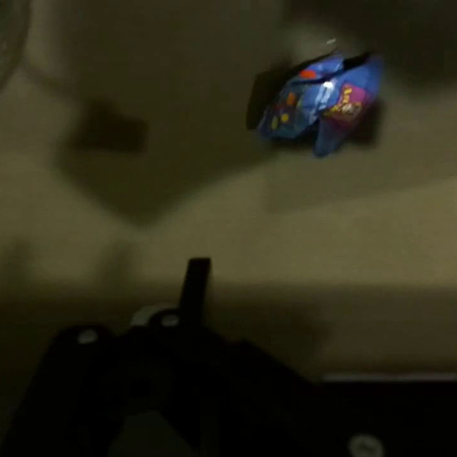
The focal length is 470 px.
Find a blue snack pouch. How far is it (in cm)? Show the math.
Location: (325, 99)
Endpoints: (294, 76), (357, 124)
Apparent span = √((357 − 294)² + (124 − 76)²) = 79 px
Physical span ≈ 4.6 cm
Depth = focal length × physical span ÷ apparent span = 470 × 4.6 ÷ 79 = 27.4 cm
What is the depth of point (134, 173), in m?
0.318
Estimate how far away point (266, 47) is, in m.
0.268
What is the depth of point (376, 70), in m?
0.268
